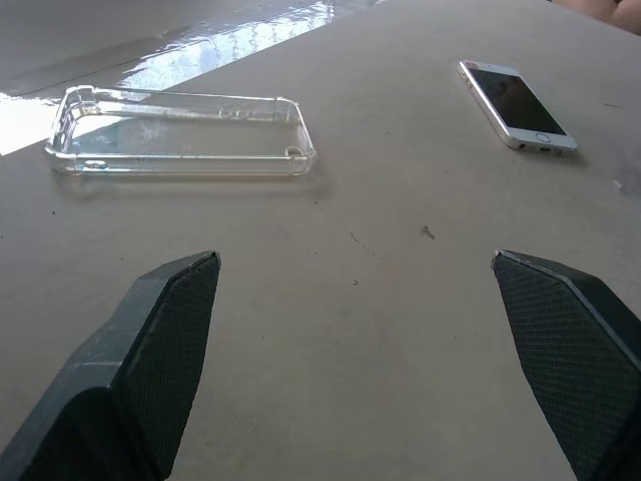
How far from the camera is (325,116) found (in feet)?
0.793

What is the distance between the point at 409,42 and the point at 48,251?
330 mm

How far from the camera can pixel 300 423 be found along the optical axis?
0.122 meters

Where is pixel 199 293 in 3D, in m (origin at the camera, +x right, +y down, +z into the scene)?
(-0.027, 0.011, 0.088)

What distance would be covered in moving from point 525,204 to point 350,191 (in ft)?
0.343

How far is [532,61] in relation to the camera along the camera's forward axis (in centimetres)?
37.9

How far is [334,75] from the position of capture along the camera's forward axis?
0.280 m

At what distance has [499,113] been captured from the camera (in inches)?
11.04

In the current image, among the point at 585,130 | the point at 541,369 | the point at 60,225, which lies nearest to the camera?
the point at 541,369

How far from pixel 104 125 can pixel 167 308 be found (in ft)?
0.540

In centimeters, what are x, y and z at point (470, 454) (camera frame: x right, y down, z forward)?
(4.6, 6.6, 12.1)

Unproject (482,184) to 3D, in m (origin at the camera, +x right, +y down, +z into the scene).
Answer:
(0.094, -0.034, 0.230)

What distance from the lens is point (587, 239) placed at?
0.214 metres

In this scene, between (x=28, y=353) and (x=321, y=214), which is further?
(x=321, y=214)

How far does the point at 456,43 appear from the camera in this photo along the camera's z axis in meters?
0.372

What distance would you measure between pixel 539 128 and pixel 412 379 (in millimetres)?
225

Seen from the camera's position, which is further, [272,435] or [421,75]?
[421,75]

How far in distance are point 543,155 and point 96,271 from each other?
27.5cm

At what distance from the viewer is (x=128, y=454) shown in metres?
0.062

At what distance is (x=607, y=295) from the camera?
69 millimetres

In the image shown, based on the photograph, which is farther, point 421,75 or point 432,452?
point 421,75

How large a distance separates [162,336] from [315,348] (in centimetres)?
8.1

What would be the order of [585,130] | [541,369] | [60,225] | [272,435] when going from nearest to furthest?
[541,369] → [272,435] → [60,225] → [585,130]
